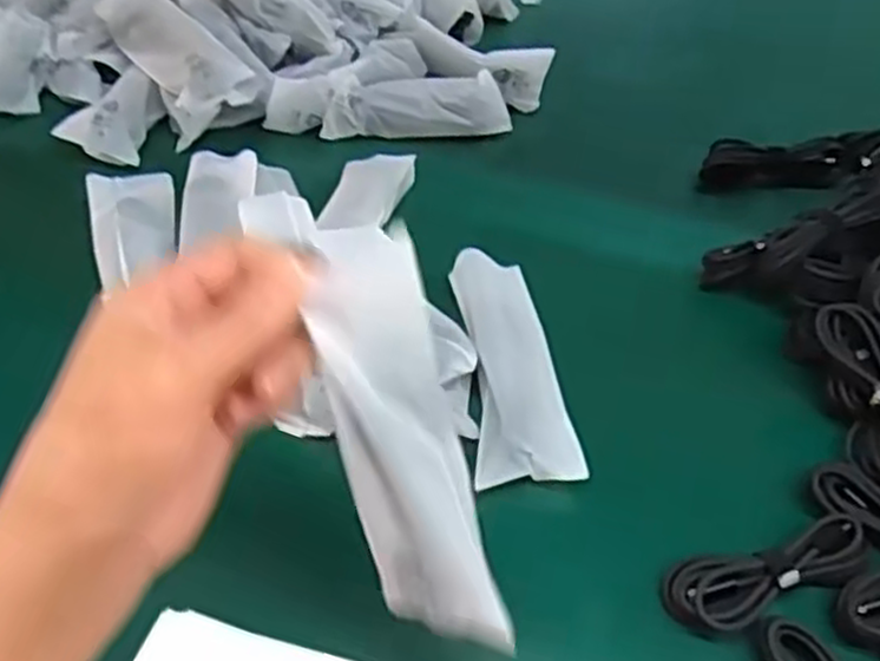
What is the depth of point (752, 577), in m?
0.430
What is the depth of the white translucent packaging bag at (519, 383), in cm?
50.8
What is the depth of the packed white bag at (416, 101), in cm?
68.6
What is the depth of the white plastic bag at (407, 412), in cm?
32.1
